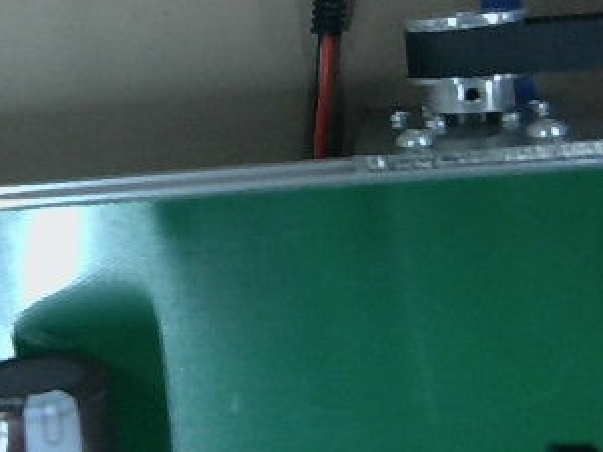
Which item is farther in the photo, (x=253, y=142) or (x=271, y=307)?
(x=253, y=142)

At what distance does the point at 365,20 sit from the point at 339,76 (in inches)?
0.64

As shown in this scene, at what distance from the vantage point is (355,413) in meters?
0.20

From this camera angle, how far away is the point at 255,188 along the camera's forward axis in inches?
7.25

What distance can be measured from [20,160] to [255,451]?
0.370ft

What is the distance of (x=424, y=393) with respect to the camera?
192 mm

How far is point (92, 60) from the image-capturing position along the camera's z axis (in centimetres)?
25.0

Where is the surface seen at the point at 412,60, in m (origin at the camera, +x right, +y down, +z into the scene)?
(0.024, -0.036, 0.203)

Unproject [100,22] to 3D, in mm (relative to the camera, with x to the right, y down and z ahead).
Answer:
(-55, -56, 247)

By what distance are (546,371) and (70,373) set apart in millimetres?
94

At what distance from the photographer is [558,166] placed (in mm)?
179

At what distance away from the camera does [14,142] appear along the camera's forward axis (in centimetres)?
25.7

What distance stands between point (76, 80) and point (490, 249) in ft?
0.42

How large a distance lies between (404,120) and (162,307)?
7.4 cm

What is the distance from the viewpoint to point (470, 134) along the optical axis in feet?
0.63

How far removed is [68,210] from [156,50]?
2.95 inches

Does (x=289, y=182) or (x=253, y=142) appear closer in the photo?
(x=289, y=182)

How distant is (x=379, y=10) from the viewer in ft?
0.79

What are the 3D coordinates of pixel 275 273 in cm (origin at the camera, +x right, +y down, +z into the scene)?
(-0.5, 1.0, 18.8)

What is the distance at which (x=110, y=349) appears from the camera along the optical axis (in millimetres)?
196
